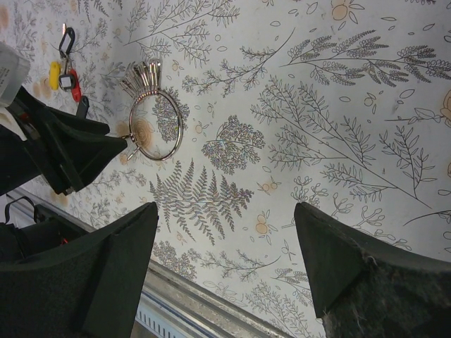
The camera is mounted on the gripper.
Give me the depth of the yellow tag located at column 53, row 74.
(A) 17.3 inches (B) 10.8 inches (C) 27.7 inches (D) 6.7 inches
A
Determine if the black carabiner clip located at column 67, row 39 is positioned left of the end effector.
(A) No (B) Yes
B
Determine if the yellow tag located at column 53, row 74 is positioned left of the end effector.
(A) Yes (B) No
A
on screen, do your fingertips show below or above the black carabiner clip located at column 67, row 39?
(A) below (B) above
A
